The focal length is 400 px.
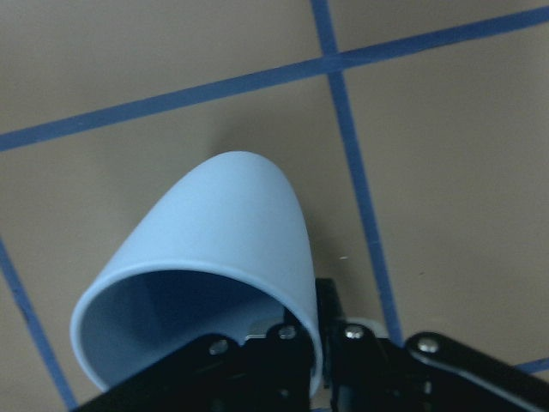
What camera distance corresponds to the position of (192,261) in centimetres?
11.2

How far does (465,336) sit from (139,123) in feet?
0.86

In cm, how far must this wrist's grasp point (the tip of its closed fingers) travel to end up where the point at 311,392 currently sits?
3.9

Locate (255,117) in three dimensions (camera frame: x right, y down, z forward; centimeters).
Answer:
(-1.6, -5.3, 24.4)

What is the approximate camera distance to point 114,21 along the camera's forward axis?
229 millimetres

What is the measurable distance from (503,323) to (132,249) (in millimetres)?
263

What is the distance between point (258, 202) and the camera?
0.15 metres

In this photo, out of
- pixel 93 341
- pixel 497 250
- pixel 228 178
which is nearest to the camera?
pixel 93 341

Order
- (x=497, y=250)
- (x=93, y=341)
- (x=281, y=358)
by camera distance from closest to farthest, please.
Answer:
(x=281, y=358), (x=93, y=341), (x=497, y=250)

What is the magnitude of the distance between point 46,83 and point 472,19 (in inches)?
9.96

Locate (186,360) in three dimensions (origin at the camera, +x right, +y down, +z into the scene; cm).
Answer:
(-2.4, 3.9, 10.1)

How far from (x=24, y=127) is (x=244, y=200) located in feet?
0.58

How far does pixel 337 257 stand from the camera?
26.6cm

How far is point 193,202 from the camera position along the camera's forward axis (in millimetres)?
142

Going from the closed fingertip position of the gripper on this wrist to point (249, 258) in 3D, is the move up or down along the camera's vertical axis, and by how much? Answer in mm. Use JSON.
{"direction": "up", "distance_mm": 23}

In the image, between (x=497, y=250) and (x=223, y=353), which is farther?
(x=497, y=250)

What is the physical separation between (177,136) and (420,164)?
15.3 centimetres

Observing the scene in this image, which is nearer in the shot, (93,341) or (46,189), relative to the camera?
(93,341)

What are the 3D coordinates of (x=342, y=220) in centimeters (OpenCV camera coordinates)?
(4.0, 1.0, 26.0)

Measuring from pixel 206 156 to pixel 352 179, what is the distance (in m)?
0.09

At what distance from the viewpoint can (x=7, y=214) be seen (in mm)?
253

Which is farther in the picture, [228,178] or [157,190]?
[157,190]

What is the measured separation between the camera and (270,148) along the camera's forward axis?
9.77 inches

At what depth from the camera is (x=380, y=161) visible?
25.2cm

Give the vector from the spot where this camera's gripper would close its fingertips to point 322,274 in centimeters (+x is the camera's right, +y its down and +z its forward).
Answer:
(1.6, 0.8, 10.9)

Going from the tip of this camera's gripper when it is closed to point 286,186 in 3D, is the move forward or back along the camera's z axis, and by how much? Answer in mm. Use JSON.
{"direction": "forward", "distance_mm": 31}

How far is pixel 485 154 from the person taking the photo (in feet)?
0.83
